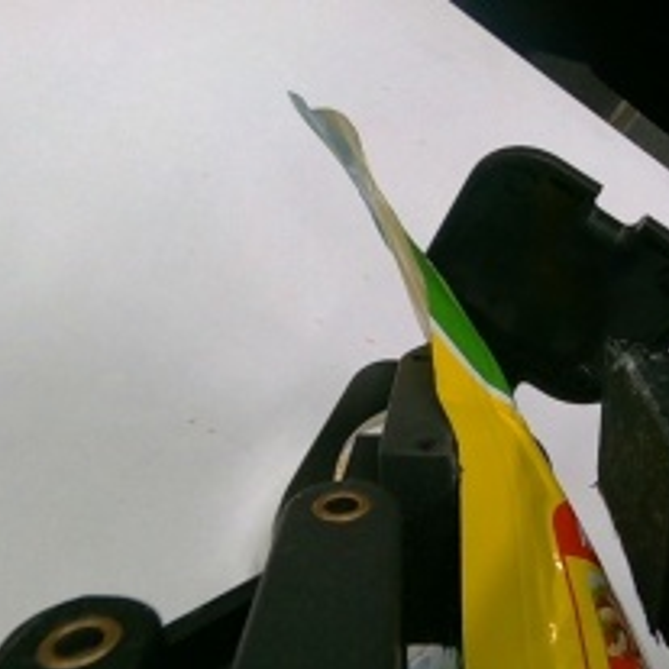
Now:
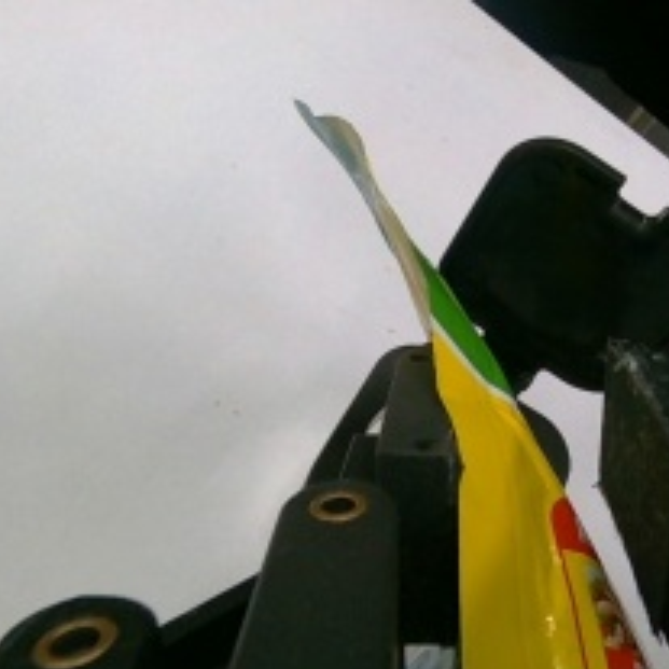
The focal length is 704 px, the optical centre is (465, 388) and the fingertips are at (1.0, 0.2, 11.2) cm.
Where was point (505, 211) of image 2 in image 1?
[479, 222]
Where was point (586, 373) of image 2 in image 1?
[566, 384]
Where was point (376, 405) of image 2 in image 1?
[364, 413]
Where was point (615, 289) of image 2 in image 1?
[595, 298]
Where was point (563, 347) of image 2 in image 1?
[544, 357]
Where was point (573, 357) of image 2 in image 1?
[554, 367]
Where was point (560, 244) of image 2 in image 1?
[536, 255]
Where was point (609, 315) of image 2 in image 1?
[590, 324]
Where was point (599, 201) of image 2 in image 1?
[575, 211]
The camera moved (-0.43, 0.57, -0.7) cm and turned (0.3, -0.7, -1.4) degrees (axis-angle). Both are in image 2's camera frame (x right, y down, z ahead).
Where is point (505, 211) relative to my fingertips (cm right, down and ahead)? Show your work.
Match in image 1: (479, 222)
Lens distortion: small
Without the rotation = (479, 222) rotated by (-0.3, 0.7, 1.4) degrees = (492, 226)
Disparity in y = 226 − 211 = 15 px
Pixels from centre = 226 − 388 = -162 px
Depth = (focal length × move down − pixels from centre × move ahead) / disparity = (704 × 0.57 − (-162) × (-0.7)) / 15 = (401.28 − 113.4) / 15 = 287.88 / 15 = 19.2 cm
Right of the camera = (x − centre x) × depth / focal length = (505 − 465) × 19.2 / 704 = 1.1 cm
Down from the camera = (y − centre y) × depth / focal length = (211 − 388) × 19.2 / 704 = -4.8 cm
Offset = (right, down, depth) − fingertips = (1.1, -4.8, 19.2) − (1.0, 0.2, 11.2) = (0.1, -5.0, 8.0) cm
Between the fingers? no
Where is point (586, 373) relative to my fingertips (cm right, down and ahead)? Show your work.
Match in image 1: (566, 384)
Lens distortion: small
Without the rotation = (566, 384) rotated by (-0.3, 0.7, 1.4) degrees = (575, 390)
Disparity in y = 390 − 373 = 17 px
Pixels from centre = 390 − 388 = 2 px
Depth = (focal length × move down − pixels from centre × move ahead) / disparity = (704 × 0.57 − 2 × (-0.7)) / 17 = (401.28 − (-1.4)) / 17 = 402.68 / 17 = 23.7 cm
Right of the camera = (x − centre x) × depth / focal length = (586 − 465) × 23.7 / 704 = 4.1 cm
Down from the camera = (y − centre y) × depth / focal length = (373 − 388) × 23.7 / 704 = -0.5 cm
Offset = (right, down, depth) − fingertips = (4.1, -0.5, 23.7) − (1.0, 0.2, 11.2) = (3.1, -0.7, 12.5) cm
Between the fingers? no
